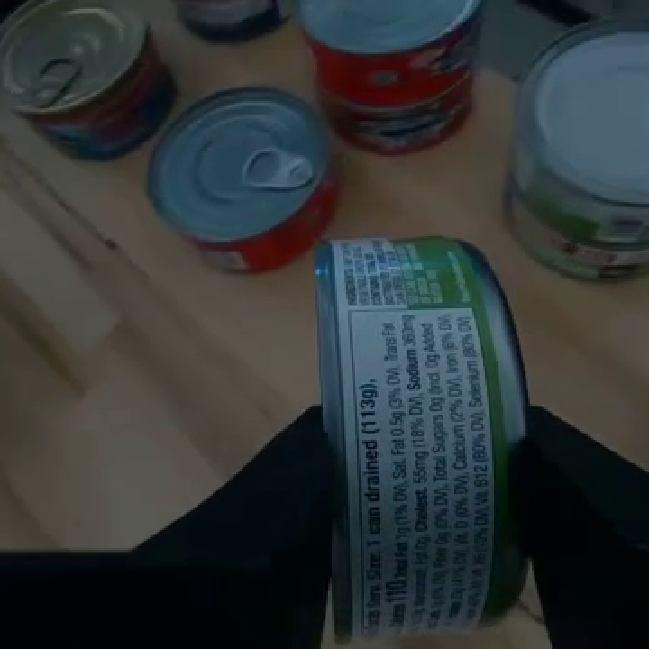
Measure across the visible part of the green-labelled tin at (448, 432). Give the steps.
Physical span ≈ 3.0 cm
Endpoints: (329, 439), (525, 428)
Apparent span = √((525 - 329)² + (439 - 428)²) = 196 px
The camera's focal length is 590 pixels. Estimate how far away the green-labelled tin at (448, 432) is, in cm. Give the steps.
Depth = focal length × physical span / apparent span = 590 × 3.0 / 196 = 9.0 cm
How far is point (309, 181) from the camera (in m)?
0.257
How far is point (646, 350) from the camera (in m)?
0.245
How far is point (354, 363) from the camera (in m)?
0.091
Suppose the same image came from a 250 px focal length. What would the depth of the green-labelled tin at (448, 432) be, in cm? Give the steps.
Depth = focal length × physical span / apparent span = 250 × 3.0 / 196 = 3.8 cm
